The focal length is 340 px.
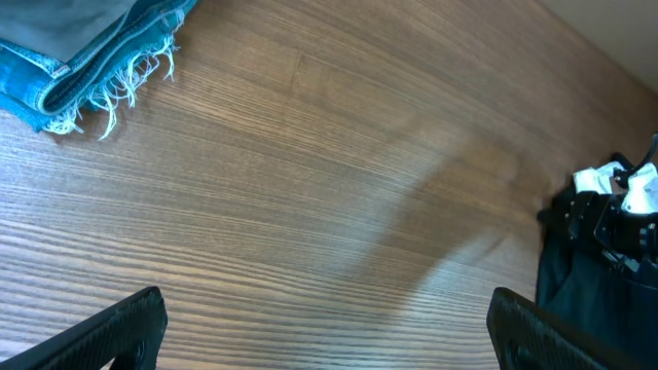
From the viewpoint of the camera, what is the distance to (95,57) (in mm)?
242

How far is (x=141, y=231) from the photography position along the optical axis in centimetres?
27.6

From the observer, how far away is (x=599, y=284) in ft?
1.846

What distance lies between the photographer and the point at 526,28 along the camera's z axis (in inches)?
21.34

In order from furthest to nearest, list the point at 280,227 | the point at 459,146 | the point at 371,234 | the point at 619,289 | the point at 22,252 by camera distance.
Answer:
the point at 619,289 > the point at 459,146 > the point at 371,234 > the point at 280,227 > the point at 22,252

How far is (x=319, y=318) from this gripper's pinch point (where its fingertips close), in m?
0.268

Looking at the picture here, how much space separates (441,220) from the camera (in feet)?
1.405

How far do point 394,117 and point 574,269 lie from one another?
0.412m

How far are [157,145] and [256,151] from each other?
0.282 ft

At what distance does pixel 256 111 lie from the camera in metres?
0.327

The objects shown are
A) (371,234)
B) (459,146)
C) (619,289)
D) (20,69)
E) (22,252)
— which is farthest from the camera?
(619,289)

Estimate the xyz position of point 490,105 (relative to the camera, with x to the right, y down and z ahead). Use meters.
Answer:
(0.236, -0.118, 0.487)

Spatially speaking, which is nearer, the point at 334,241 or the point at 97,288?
the point at 97,288

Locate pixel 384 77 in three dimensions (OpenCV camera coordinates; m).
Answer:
(0.065, -0.130, 0.401)

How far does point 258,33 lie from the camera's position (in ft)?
1.094

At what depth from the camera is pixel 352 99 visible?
14.90 inches

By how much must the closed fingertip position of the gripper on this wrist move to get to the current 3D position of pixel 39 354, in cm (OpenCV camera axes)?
(-5.1, -0.4, -3.6)

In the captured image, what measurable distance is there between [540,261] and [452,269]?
191mm

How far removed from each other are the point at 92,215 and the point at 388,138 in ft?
0.990

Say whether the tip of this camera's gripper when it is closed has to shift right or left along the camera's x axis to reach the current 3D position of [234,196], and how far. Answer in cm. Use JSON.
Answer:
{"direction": "left", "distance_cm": 8.8}

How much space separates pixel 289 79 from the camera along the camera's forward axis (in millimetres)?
345

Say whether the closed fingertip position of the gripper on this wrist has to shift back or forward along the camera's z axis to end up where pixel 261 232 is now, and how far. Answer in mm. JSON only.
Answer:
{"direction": "forward", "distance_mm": 226}

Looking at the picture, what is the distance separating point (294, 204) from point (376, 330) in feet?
0.567

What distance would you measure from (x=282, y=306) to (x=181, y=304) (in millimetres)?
92

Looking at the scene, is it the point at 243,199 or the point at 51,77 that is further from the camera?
the point at 243,199

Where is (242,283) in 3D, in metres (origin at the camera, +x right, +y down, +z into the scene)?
(-0.082, 0.091, 0.310)
